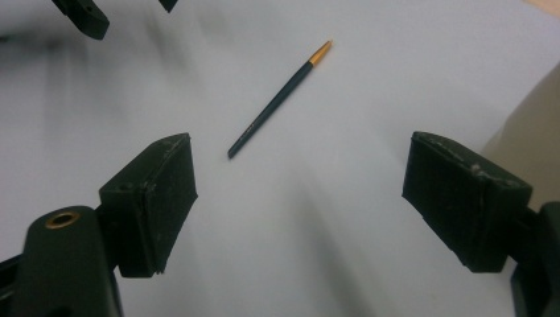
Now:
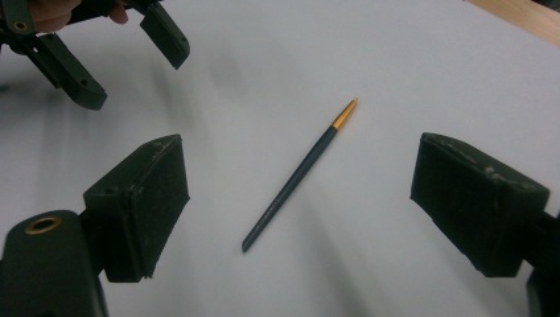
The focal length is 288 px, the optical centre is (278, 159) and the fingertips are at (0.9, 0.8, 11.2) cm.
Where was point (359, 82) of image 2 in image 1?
[335, 26]
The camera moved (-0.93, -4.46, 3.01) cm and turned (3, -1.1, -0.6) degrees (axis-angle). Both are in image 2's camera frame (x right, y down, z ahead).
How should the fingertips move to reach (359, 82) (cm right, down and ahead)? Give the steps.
Match in image 1: (335, 26)
Lens distortion: small
Without the rotation = (335, 26) rotated by (-3, 1.1, 0.6) degrees = (341, 44)
Disparity in y = 44 - 82 = -38 px
Pixels from centre = 44 - 159 = -115 px
Depth = (focal length * move down - pixels from centre * move ahead) / disparity = (288 * (-4.46) - (-115) * 3.01) / (-38) = (-1284.48 - (-346.15)) / (-38) = -938.33 / (-38) = 24.7 cm
Right of the camera = (x - centre x) * depth / focal length = (359 - 278) * 24.7 / 288 = 6.9 cm
Down from the camera = (y - centre y) * depth / focal length = (82 - 159) * 24.7 / 288 = -6.6 cm
Offset = (right, down, depth) - fingertips = (6.9, -6.6, 24.7) - (0.9, 0.8, 11.2) = (6.0, -7.4, 13.5) cm
Between the fingers? no
